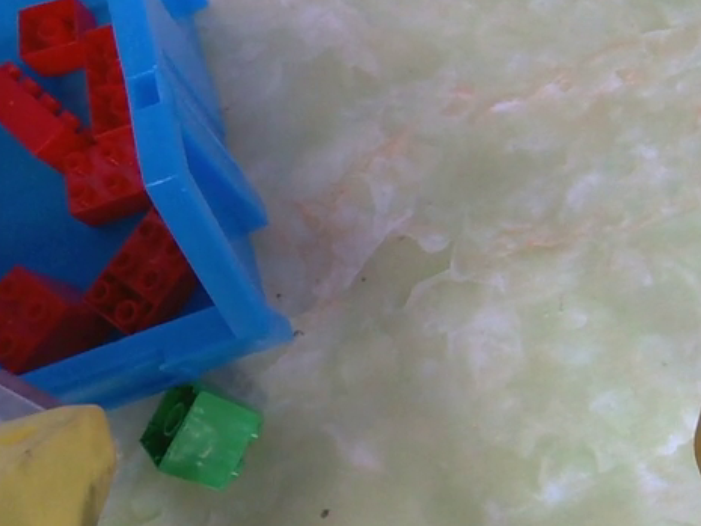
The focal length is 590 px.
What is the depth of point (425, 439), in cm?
23.6
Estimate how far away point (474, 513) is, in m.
0.225
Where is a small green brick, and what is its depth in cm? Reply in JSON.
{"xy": [198, 434], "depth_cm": 22.3}
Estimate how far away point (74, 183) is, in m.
0.269
